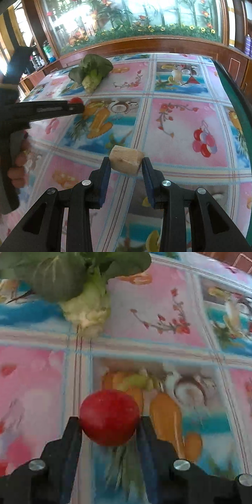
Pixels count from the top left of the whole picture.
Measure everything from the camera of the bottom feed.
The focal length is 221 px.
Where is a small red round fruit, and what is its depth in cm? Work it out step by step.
Position in the image: (109, 418)
Edge pixels: (79, 417), (140, 417)
Apparent size = 140 - 79 = 61 px
True size: about 3.2 cm
Distance = focal length * true size / apparent size = 221 * 3.2 / 61 = 11.6 cm
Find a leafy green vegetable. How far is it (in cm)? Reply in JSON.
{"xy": [72, 269], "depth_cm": 15.5}
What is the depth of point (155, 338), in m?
0.21
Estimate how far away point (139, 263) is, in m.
0.18
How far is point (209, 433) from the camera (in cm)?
16.1
